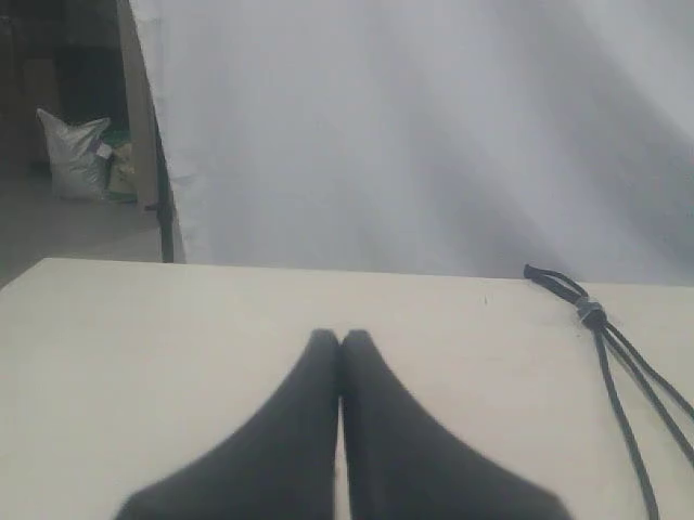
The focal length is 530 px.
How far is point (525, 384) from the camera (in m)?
0.486
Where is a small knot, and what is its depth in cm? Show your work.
Position in the image: (591, 313)
Endpoints: (579, 318), (602, 306)
Size in pixels = √((602 − 579)² + (318 − 306)²) = 26 px
True size ≈ 2.8 cm
Depth = focal length × true size ÷ size in pixels = 530 × 2.8 ÷ 26 = 57.1 cm
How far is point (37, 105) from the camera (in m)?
2.053
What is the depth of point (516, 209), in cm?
78.3
